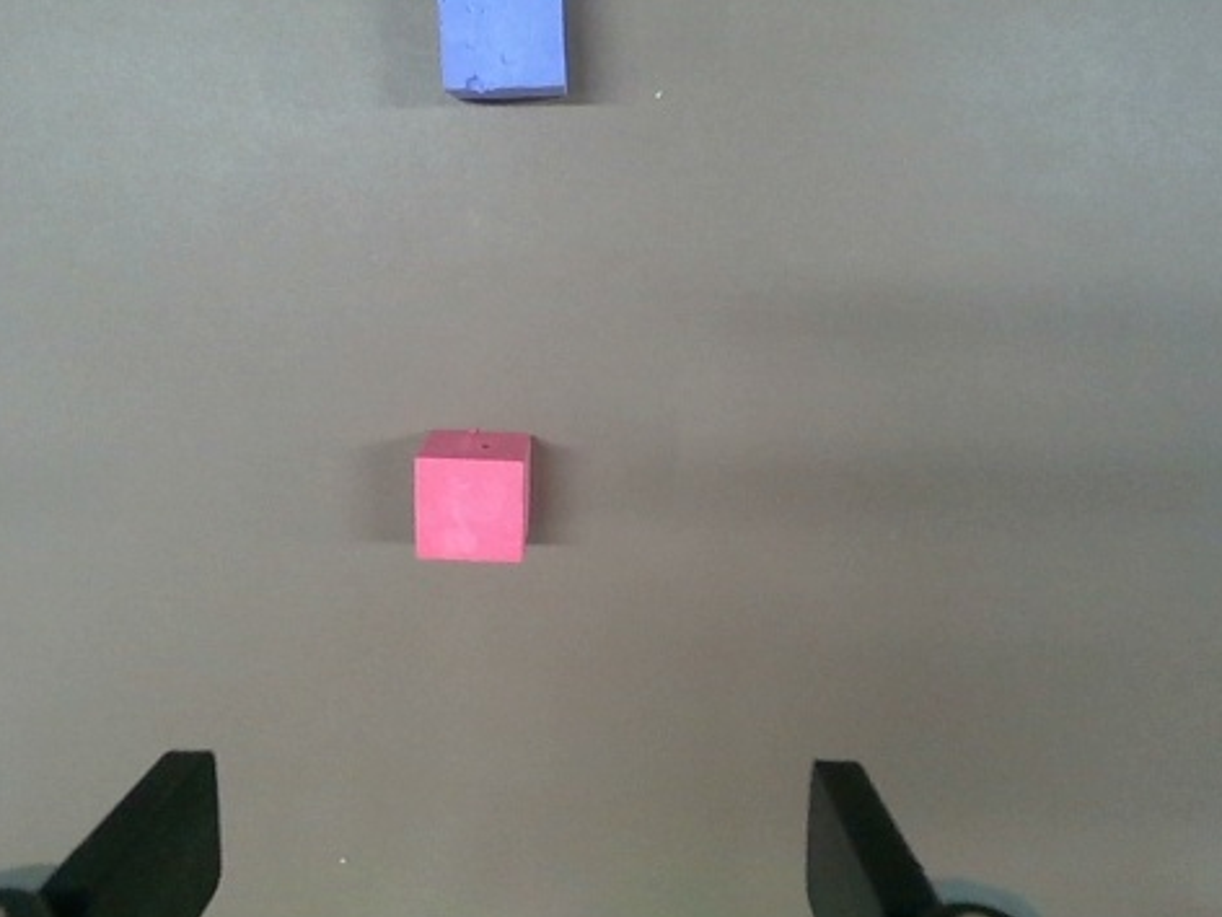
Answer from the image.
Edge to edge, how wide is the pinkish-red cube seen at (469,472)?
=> About 6.3 centimeters, judging by the image.
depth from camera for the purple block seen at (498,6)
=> Approximately 48.6 centimeters.
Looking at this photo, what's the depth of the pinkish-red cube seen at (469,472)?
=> Roughly 54.7 centimeters.
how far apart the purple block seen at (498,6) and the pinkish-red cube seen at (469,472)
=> roughly 23.7 centimeters
